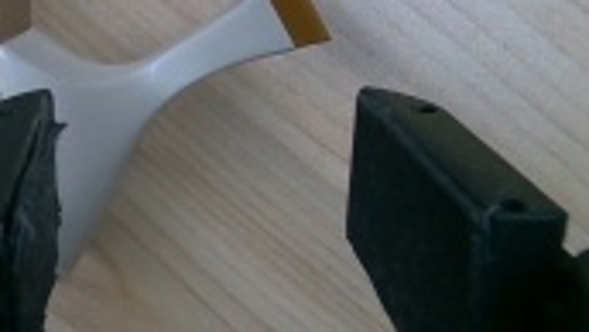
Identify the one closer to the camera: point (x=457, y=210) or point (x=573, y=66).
point (x=457, y=210)
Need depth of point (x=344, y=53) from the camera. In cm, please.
about 17.8 centimeters
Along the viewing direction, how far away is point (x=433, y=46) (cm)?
about 18.3 centimeters
